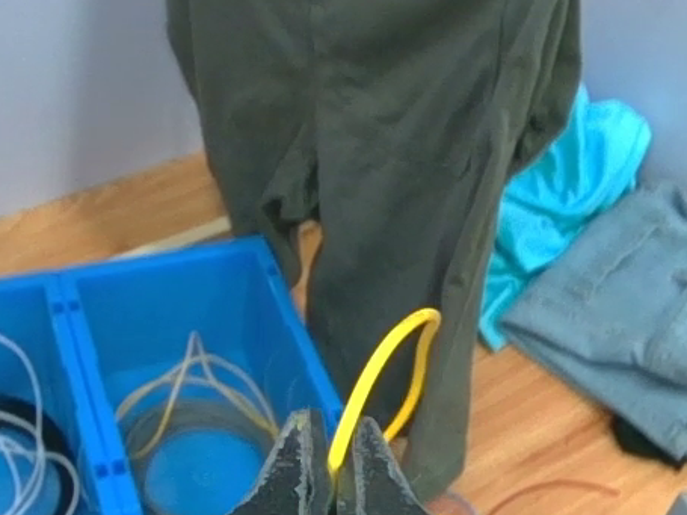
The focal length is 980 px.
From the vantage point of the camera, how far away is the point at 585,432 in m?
0.786

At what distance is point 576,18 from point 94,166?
1.735 feet

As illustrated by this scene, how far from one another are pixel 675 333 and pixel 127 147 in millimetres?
512

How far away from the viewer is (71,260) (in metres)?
0.848

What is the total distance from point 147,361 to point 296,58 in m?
0.264

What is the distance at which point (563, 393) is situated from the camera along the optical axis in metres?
0.813

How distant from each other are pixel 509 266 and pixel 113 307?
36.3cm

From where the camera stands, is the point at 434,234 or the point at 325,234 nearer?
the point at 434,234

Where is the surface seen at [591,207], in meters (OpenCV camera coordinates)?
(0.228, -0.045, 0.911)

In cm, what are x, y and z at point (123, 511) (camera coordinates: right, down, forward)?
(-12.7, 14.6, 55.5)

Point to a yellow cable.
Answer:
(382,355)

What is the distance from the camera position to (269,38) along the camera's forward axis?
70.4cm

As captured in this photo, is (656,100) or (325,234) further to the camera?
(656,100)

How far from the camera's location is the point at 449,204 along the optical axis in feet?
1.906

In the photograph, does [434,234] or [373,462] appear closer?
[373,462]

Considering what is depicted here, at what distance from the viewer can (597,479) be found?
75.4 cm

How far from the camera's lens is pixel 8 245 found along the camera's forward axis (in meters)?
0.850

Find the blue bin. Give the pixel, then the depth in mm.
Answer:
[64, 376], 634 mm

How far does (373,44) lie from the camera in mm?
593
